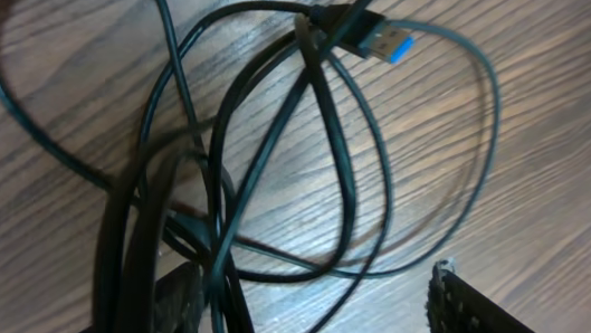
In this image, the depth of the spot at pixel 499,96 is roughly 23.7 centimeters.
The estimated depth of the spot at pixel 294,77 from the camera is 20.6 centimeters.
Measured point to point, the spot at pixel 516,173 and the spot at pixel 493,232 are 4.8 centimeters apart.
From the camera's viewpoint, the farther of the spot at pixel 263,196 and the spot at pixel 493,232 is the spot at pixel 493,232.
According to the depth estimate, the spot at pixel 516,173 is 25.8 centimeters from the camera.
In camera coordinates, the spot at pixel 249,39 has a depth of 19.5 centimeters.
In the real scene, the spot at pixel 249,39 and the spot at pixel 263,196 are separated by 9.0 centimeters, point to point.
